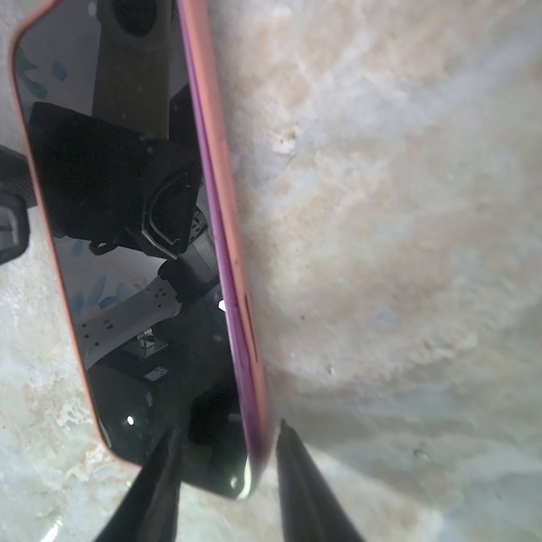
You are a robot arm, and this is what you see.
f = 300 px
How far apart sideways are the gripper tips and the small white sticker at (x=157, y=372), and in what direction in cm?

2.3 cm to the left

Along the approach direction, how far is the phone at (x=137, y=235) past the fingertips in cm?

roughly 2.8 cm

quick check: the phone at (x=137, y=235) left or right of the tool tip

left

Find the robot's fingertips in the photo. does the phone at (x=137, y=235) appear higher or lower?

higher

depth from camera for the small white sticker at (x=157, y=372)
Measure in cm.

roughly 10.1 cm

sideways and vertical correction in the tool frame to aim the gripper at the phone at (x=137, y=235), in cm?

2.7 cm to the left / 5.4 cm up

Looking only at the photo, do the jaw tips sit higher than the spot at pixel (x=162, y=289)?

no

